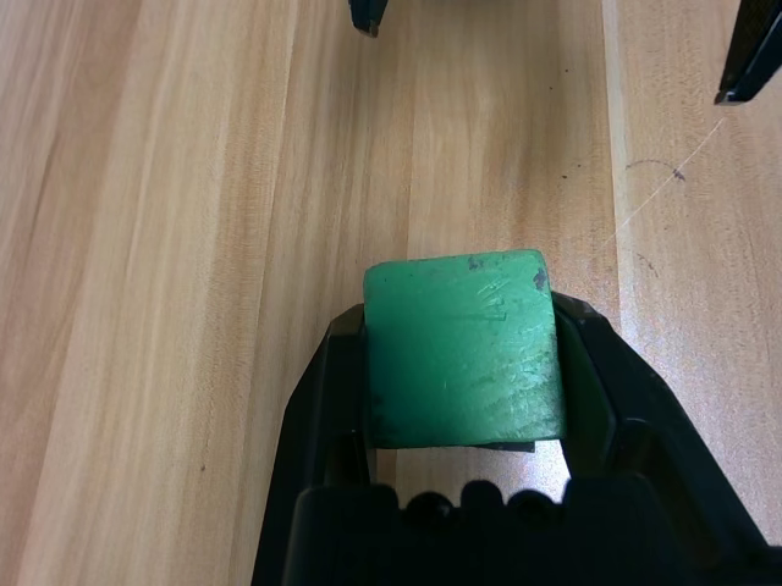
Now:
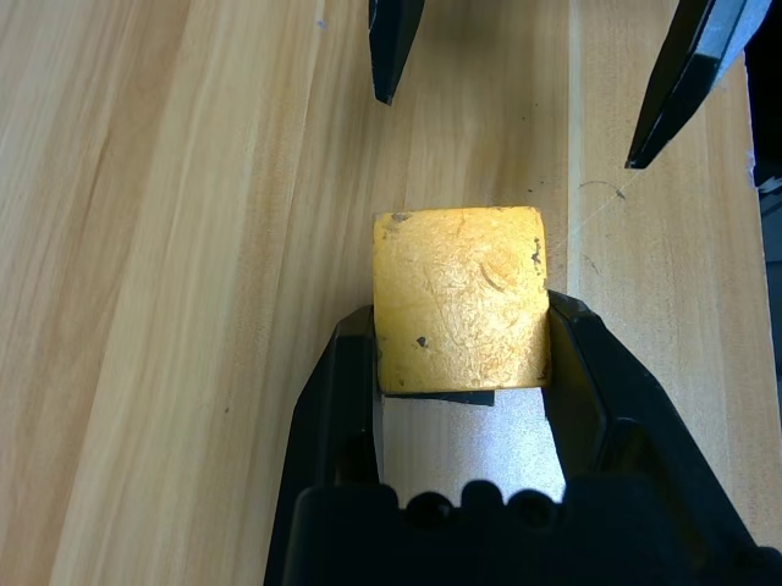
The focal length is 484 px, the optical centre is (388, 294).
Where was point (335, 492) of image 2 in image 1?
on the gripper
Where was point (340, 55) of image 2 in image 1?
[323, 27]
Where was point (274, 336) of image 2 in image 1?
[257, 373]
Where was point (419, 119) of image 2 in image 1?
[422, 96]
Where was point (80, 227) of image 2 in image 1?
[24, 251]
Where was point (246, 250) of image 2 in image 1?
[220, 269]
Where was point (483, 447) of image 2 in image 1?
hidden
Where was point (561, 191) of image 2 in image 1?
[603, 174]
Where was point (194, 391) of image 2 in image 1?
[164, 445]
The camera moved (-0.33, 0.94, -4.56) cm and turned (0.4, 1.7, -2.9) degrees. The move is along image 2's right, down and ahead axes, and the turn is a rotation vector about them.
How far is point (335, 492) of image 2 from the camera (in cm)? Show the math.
Match in image 1: it moves with the camera, so can't triangulate
Depth ~ 6.4 cm
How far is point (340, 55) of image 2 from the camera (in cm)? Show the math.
Match in image 1: (323, 27)
Lens distortion: small
Corrected for the turn = (323, 27) rotated by (-0.4, -1.7, 2.9) degrees = (322, 27)
Disparity in y = 27 - 55 = -28 px
Pixels from centre = 27 - 294 = -267 px
Depth = (focal length * move down - pixels from centre * move ahead) / disparity = (484 * 0.94 - (-267) * (-4.56)) / (-28) = (454.96 - 1217.52) / (-28) = -762.56 / (-28) = 27.2 cm
